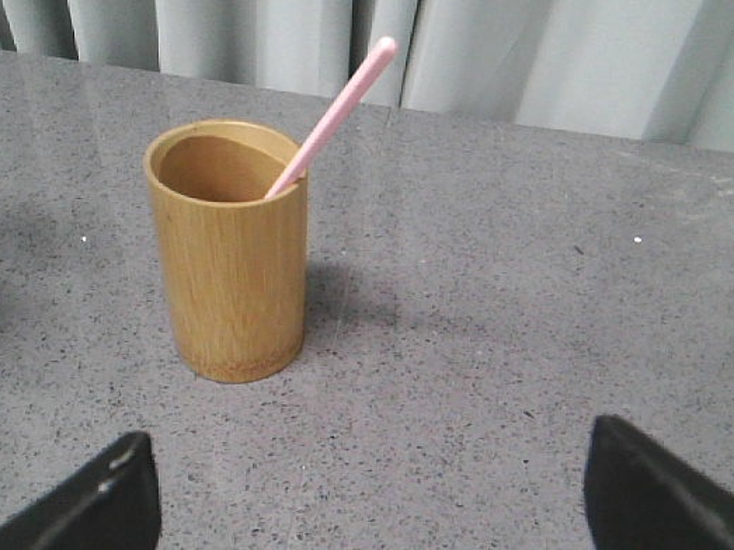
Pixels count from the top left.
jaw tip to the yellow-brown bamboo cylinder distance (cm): 23
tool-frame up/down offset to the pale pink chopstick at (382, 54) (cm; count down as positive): -6
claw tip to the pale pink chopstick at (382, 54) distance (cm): 20
